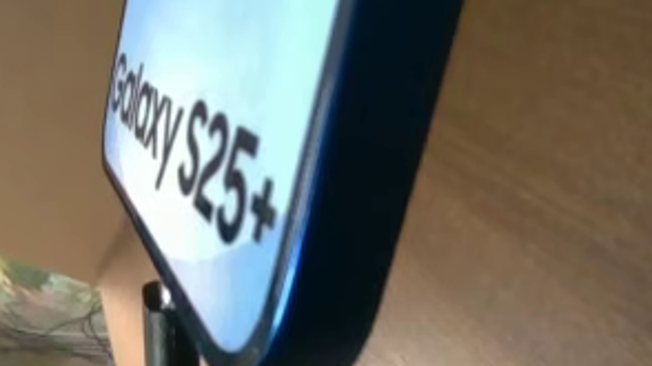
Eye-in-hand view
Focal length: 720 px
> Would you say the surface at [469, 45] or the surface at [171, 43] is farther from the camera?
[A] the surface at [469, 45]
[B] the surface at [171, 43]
A
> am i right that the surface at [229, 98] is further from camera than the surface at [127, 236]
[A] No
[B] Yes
A
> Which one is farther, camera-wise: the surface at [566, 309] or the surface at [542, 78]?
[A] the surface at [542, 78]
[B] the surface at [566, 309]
A
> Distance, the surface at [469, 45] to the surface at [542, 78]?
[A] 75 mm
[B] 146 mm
A
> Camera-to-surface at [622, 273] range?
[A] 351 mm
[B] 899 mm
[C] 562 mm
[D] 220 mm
A
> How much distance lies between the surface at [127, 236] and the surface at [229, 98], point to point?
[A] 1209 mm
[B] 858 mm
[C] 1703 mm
B
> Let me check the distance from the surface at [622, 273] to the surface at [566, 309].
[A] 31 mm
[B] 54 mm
A
